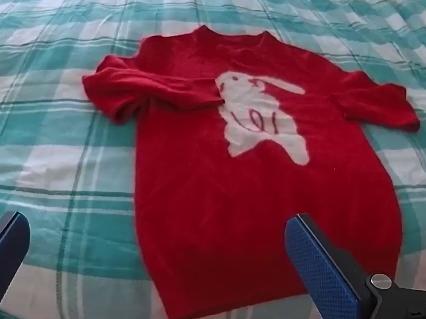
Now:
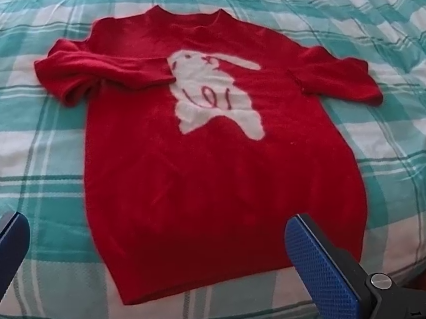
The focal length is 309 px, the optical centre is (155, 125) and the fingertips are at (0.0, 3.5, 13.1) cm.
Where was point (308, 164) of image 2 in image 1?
[348, 189]
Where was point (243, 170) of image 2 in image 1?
[288, 194]
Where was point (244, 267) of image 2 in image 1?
[285, 289]
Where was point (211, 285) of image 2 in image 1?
[252, 305]
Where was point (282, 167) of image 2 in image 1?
[324, 192]
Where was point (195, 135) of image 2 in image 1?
[243, 158]
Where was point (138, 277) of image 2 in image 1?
[185, 296]
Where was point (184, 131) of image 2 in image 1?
[233, 154]
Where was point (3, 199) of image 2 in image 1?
[51, 212]
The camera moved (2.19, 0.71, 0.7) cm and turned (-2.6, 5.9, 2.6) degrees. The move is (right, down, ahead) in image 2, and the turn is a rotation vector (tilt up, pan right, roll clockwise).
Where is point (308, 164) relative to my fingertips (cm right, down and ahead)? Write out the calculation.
In image 1: (348, 189)
Lens distortion: too large to triangulate
Estimated depth ≈ 33.1 cm
Right of the camera ≈ 18.0 cm
Down from the camera ≈ 4.6 cm
Offset = (right, down, depth) - fingertips = (18.0, 4.6, 33.1) - (0.0, 3.5, 13.1) = (18.0, 1.1, 20.0) cm
Between the fingers? no
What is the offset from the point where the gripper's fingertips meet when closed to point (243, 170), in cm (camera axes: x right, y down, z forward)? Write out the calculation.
In image 1: (288, 194)
Lens distortion: too large to triangulate
Estimated depth ≈ 32.4 cm
Right of the camera ≈ 9.5 cm
Down from the camera ≈ 4.9 cm
Offset = (right, down, depth) - fingertips = (9.5, 4.9, 32.4) - (0.0, 3.5, 13.1) = (9.5, 1.4, 19.3) cm
Between the fingers? no
